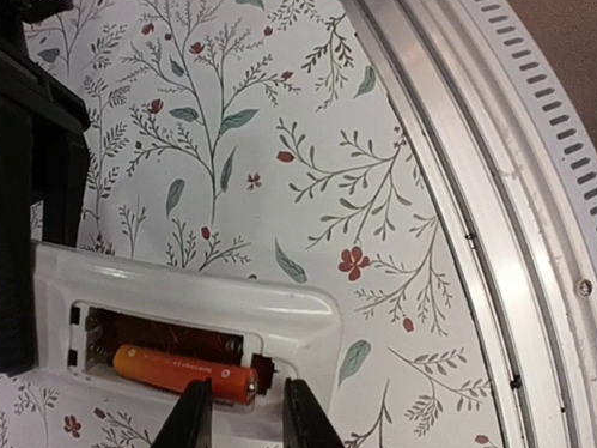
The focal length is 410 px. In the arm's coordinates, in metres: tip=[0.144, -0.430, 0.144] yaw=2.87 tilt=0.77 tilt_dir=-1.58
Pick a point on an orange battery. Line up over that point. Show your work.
Orange battery: at (171, 373)
Spot straight below the gripper: (251, 396)
Error right in the image ~ -0.022 m
Error up in the image ~ 0.005 m
Image right, in the arm's axes = (cos(yaw), sin(yaw)) = (cos(2.87), sin(2.87)) = (-0.963, 0.268)
Image up, in the arm's axes = (-sin(yaw), cos(yaw)) = (-0.268, -0.963)
Move = error right * image right + error up * image up = -0.022 * (-0.963, 0.268) + 0.005 * (-0.268, -0.963) = (0.020, -0.011) m
New position = tip + move = (0.144, -0.430) + (0.020, -0.011) = (0.164, -0.441) m
Length of the move = sqrt(0.020**2 + (-0.011)**2) = 0.023 m
Lined up before moving (within 0.02 m)? 0.023 >= 0.02, so no
